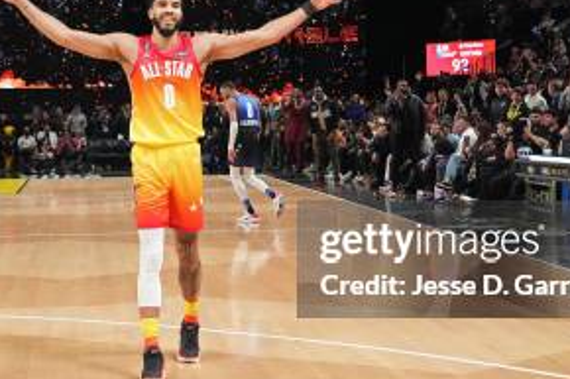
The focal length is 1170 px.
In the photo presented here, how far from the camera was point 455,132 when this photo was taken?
17.6m

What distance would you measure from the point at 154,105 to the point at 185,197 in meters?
0.52

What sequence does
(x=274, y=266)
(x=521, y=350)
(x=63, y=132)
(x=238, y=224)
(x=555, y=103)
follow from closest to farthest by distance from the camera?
(x=521, y=350) → (x=274, y=266) → (x=238, y=224) → (x=555, y=103) → (x=63, y=132)

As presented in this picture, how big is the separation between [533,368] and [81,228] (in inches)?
350

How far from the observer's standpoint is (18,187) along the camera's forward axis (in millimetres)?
23128

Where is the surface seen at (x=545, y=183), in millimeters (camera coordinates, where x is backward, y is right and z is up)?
(-14008, 3029, 77)

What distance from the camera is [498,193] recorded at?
14.9 meters

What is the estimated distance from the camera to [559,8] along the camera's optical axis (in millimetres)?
28755

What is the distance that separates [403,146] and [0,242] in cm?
844

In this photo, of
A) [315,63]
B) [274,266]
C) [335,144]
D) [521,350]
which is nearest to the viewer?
[521,350]

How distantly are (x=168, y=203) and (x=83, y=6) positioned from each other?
97.6 feet

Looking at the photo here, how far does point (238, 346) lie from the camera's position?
23.3 ft

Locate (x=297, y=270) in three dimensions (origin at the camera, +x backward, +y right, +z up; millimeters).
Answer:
(-10434, 108, -708)

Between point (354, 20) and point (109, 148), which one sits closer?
point (109, 148)

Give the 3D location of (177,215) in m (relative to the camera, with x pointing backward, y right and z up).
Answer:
(-6.32, -0.58, -0.14)

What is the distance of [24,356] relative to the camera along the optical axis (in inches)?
267

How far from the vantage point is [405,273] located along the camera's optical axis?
29.9 ft

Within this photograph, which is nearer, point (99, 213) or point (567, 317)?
point (567, 317)

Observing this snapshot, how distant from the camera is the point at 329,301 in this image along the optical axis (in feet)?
28.3

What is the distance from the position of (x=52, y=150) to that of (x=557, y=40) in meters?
12.0

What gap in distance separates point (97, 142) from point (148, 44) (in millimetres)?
23246

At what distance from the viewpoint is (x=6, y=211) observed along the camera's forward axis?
677 inches

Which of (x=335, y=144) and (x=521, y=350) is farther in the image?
(x=335, y=144)
